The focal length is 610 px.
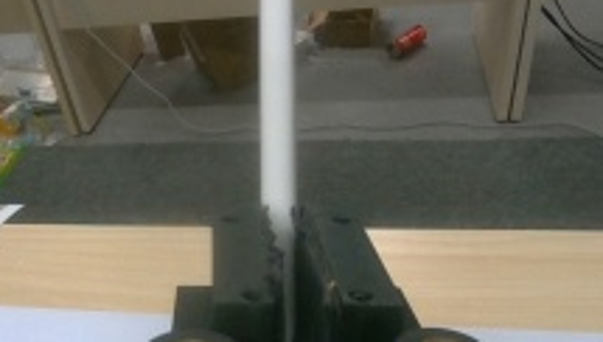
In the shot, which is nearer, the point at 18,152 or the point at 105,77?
the point at 18,152

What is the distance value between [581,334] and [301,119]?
1.491 metres

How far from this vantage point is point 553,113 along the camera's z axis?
169.7 cm

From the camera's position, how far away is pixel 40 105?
184.7cm

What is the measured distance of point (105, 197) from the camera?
152.9cm

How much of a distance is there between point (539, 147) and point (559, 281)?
50.89 inches

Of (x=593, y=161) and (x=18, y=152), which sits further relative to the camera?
(x=18, y=152)

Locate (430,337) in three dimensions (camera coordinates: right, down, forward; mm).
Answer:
(15, 20, 72)

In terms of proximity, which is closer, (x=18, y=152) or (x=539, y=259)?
(x=539, y=259)

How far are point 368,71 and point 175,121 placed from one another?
62.6cm

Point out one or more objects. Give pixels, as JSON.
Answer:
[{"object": "thin white straw", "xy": [276, 43]}]

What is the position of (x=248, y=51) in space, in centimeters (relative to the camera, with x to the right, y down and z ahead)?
(-17.1, -36.8, 191.7)

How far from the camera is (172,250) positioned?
408mm

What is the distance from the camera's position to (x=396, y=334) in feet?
0.248

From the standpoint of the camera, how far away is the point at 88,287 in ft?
1.258

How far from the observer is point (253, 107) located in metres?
1.846

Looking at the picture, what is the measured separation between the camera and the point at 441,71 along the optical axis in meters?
1.934

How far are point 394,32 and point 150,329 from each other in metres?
1.956
